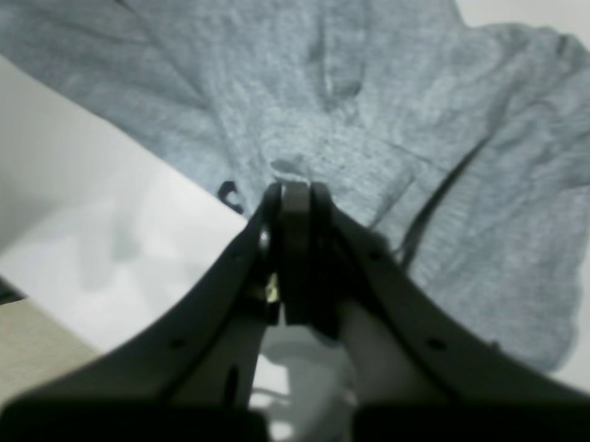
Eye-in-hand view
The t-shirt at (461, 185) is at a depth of 0.205 meters.
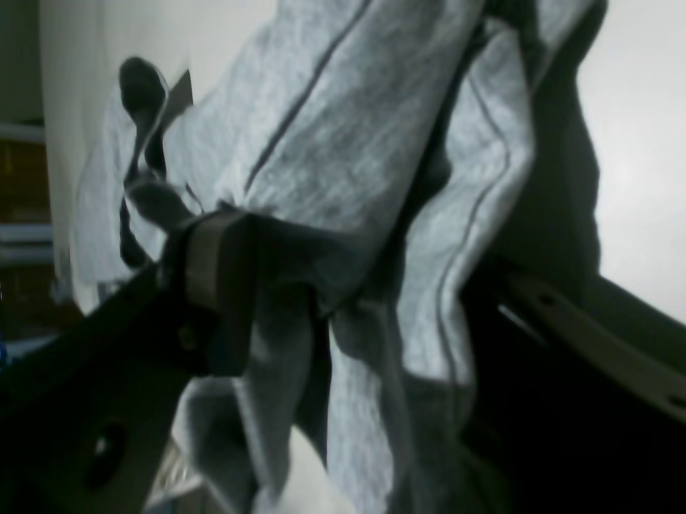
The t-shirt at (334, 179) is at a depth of 0.086 meters.
